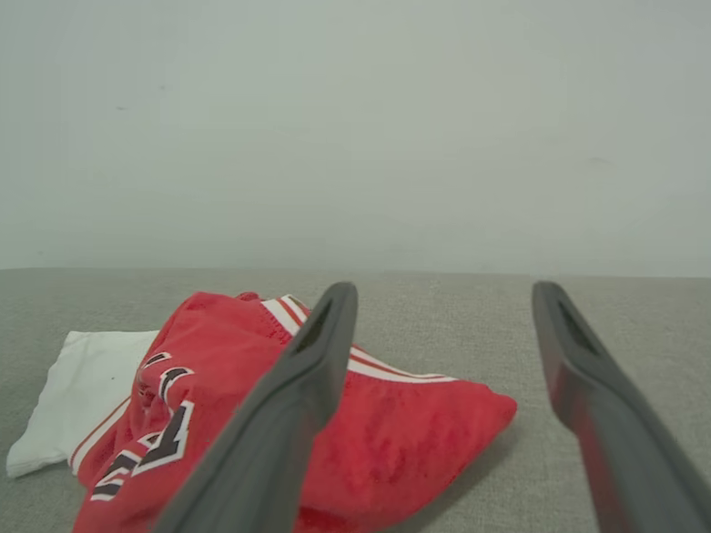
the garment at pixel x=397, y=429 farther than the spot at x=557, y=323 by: 122 mm.
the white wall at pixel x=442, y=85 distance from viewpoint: 533 mm.
